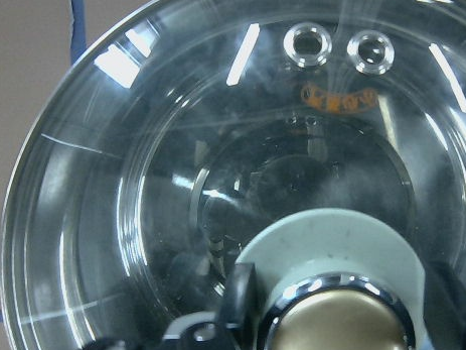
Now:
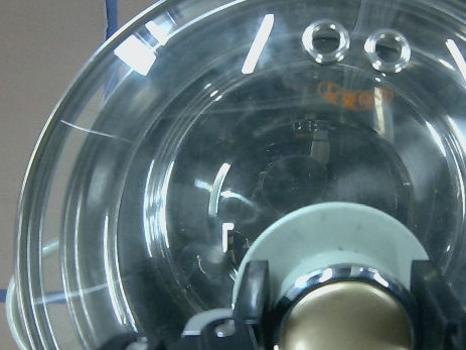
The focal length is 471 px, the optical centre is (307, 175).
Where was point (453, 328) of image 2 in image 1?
on the gripper
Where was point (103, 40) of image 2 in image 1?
[70, 37]
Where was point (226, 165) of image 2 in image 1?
[203, 171]
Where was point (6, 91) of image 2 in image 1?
out of view
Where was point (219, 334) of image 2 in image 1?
on the gripper
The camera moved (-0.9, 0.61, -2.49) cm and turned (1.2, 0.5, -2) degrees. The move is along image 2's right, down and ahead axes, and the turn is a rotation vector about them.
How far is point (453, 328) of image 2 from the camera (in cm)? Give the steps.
In image 1: it moves with the camera, so can't triangulate
Depth by eye ≈ 11.8 cm
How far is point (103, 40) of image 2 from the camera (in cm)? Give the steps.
In image 1: (70, 37)
Lens distortion: small
Without the rotation = (70, 37) rotated by (-1.2, -0.5, 2) degrees = (71, 39)
Shift in x = 71 − 103 = -32 px
Pixels from centre = 71 − 307 = -236 px
Depth = (focal length × move right − pixels from centre × move ahead) ÷ shift = (471 × (-0.9) − (-236) × (-2.49)) ÷ (-32) = (-423.9 − 587.64) ÷ (-32) = -1011.54 ÷ (-32) = 31.6 cm
